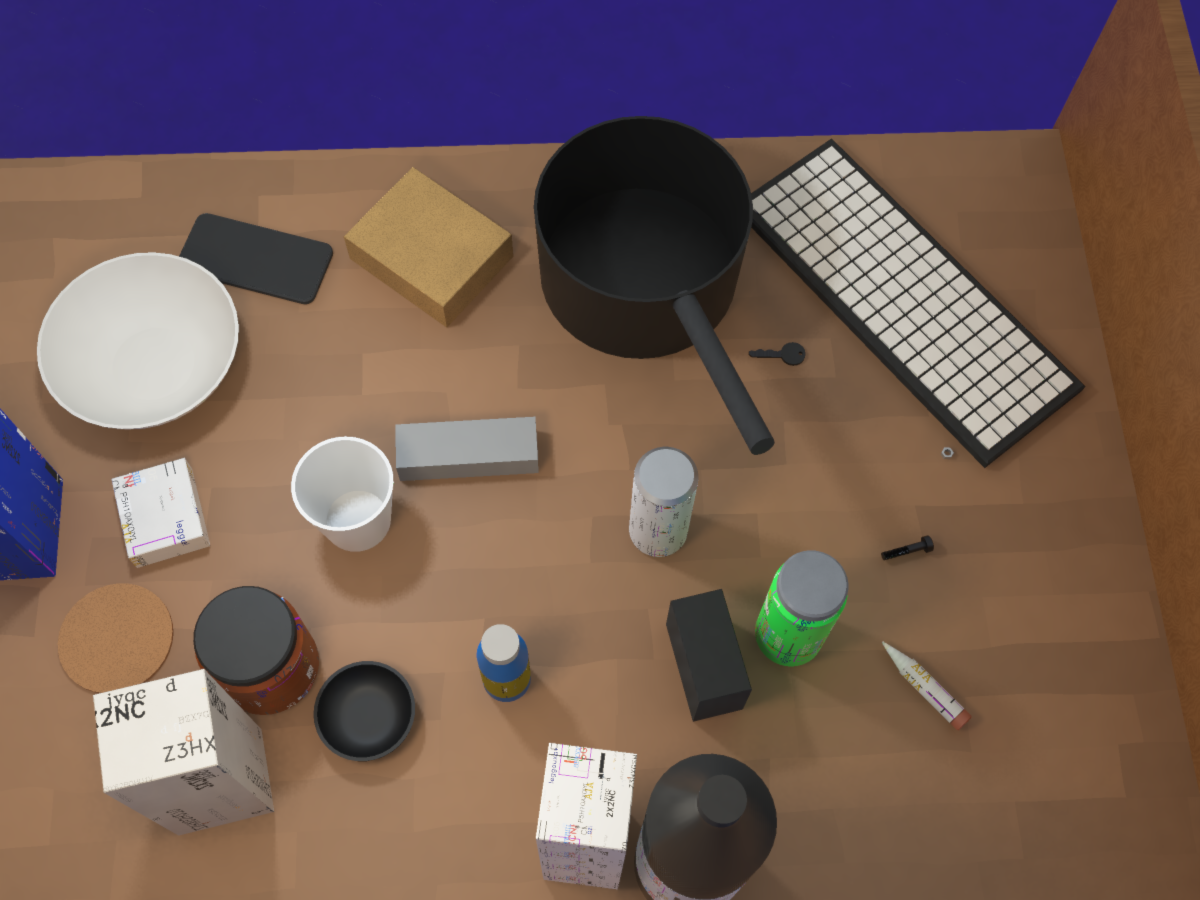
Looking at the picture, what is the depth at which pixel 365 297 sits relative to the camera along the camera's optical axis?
4.492 feet

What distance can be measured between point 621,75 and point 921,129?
0.52m

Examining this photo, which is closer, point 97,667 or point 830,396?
point 97,667

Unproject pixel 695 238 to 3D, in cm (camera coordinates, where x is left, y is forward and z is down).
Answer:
(-9.5, 139.7, -21.0)

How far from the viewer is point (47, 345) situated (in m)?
1.29

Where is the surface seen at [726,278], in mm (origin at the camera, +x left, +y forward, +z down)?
(-114, 1271, -155)

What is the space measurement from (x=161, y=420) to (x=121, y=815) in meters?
0.34

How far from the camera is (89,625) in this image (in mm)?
1229

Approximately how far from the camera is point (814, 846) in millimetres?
1167

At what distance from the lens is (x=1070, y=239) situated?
140.7cm

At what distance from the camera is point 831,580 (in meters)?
1.11

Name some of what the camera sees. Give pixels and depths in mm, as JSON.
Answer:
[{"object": "key", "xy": [785, 353], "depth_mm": 1347}, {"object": "phone", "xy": [258, 257], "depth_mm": 1376}]

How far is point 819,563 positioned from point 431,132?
1.49 metres

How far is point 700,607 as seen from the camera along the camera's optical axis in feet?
3.85

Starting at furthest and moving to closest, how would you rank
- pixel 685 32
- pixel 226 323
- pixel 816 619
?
pixel 685 32
pixel 226 323
pixel 816 619

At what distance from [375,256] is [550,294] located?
0.17m

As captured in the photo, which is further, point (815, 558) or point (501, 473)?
point (501, 473)

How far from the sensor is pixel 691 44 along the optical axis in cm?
246.3
